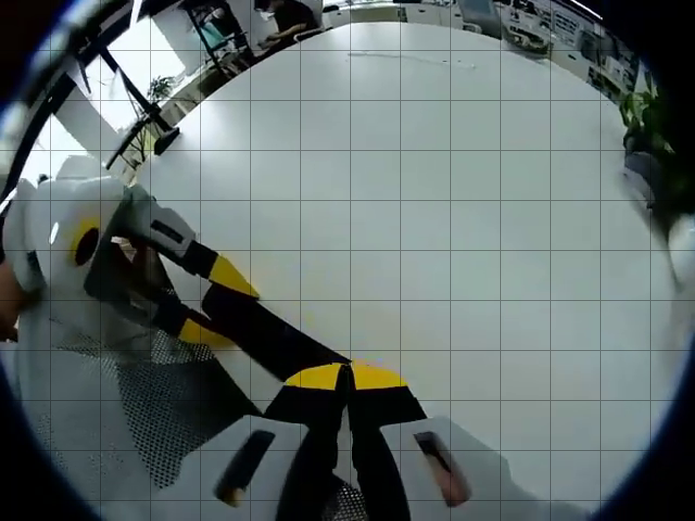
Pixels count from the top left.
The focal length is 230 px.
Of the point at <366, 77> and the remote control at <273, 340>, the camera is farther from the point at <366, 77>.
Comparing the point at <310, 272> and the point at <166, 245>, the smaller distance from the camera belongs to the point at <166, 245>.
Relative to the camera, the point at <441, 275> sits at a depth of 15.7 cm.
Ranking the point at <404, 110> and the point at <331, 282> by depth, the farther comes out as the point at <404, 110>.
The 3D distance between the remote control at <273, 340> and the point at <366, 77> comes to 41.6 cm.
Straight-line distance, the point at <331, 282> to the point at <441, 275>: 8.3 cm.
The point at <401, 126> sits 22.8 cm from the camera.
